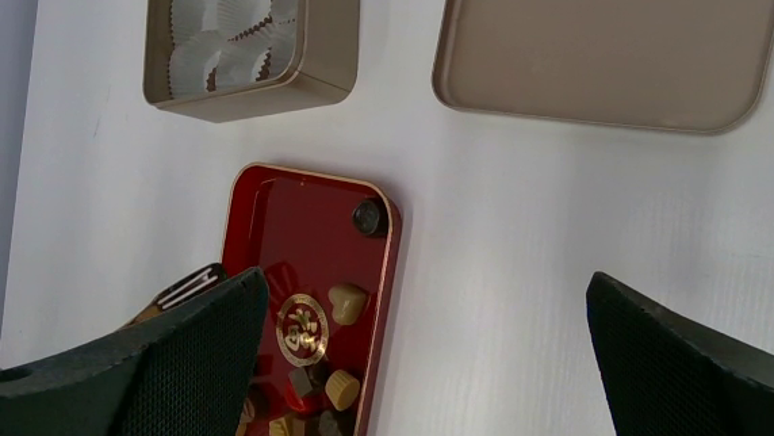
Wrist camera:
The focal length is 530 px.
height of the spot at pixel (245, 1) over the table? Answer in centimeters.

2.5 cm

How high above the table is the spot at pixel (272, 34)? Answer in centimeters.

3.3 cm

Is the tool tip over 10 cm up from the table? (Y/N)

Y

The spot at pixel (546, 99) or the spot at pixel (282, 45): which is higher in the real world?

the spot at pixel (282, 45)

